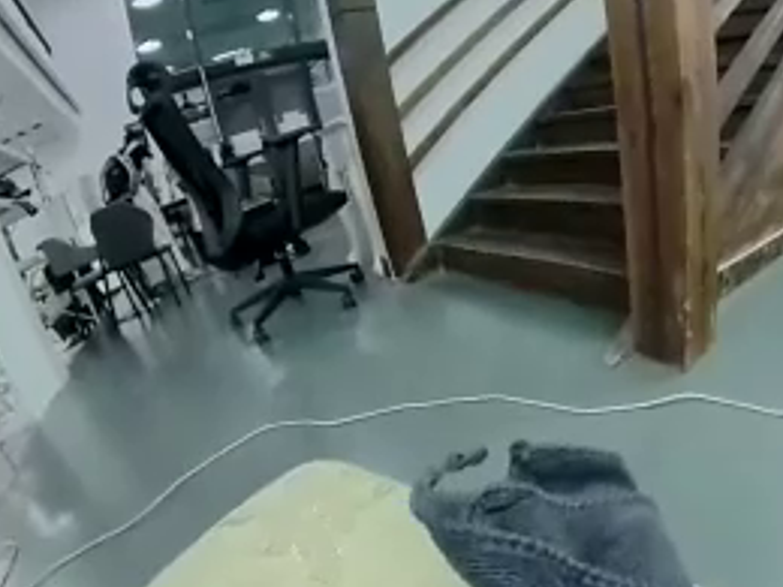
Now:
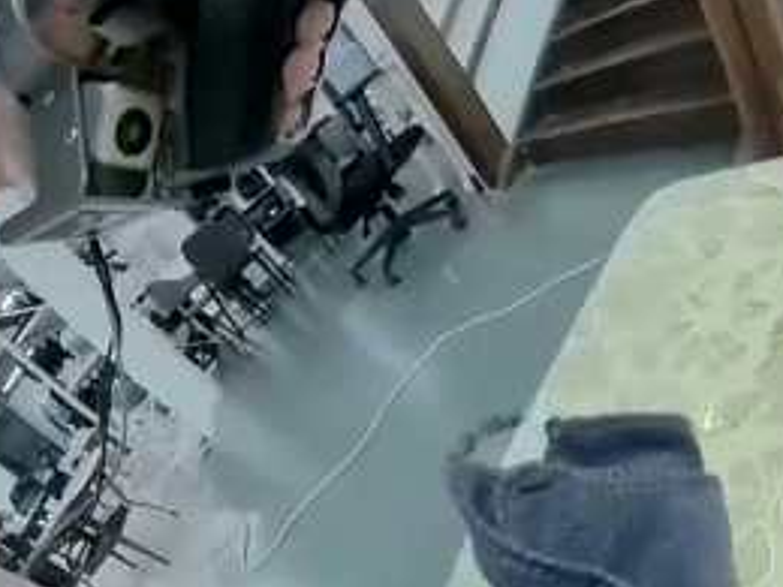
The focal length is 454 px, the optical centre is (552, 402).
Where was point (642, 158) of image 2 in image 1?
[541, 300]
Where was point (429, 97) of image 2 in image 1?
[365, 169]
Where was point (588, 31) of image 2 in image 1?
[543, 159]
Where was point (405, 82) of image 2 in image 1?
[349, 145]
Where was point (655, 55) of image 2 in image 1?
[591, 205]
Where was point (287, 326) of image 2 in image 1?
[160, 337]
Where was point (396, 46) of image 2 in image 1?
[351, 108]
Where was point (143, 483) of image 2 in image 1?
out of view
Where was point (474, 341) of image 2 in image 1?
[289, 446]
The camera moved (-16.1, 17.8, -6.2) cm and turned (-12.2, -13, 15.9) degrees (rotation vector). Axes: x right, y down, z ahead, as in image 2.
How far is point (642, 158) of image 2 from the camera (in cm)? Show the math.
Match in image 1: (541, 300)
Lens distortion: too large to triangulate
Estimated depth ≈ 142.5 cm
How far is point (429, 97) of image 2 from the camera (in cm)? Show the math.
Match in image 1: (365, 169)
Lens distortion: too large to triangulate
Estimated depth ≈ 171.7 cm
